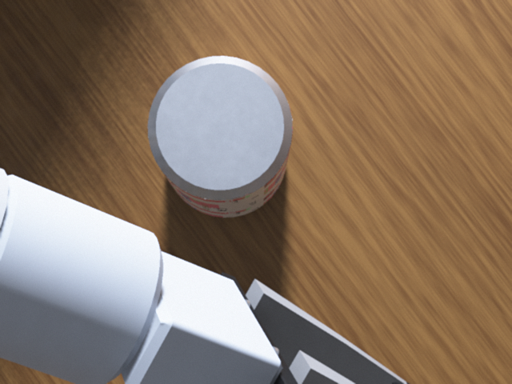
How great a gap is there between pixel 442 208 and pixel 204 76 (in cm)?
18.2

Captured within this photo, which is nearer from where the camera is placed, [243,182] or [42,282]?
[42,282]

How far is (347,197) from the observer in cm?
69.4

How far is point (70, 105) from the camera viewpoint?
0.70m

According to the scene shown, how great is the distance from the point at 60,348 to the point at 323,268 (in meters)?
0.34

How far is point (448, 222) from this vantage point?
692 millimetres

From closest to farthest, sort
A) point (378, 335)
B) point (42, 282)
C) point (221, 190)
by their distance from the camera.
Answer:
point (42, 282) < point (221, 190) < point (378, 335)

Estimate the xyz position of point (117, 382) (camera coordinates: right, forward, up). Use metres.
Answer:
(-0.075, 0.685, -0.102)

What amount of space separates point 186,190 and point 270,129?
4.7cm

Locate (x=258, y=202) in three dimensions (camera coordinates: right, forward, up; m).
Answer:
(0.001, 0.651, -0.006)

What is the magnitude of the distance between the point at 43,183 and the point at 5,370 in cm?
10.3

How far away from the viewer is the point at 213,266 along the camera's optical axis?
27.18 inches

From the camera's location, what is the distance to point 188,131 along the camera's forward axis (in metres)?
0.57

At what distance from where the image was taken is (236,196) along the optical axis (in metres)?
0.57

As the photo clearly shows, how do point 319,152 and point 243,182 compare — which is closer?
point 243,182

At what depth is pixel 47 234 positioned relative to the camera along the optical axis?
36.1 centimetres

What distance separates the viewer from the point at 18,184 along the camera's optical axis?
369 mm

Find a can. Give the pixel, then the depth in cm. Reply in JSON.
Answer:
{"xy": [222, 135], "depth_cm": 57.4}
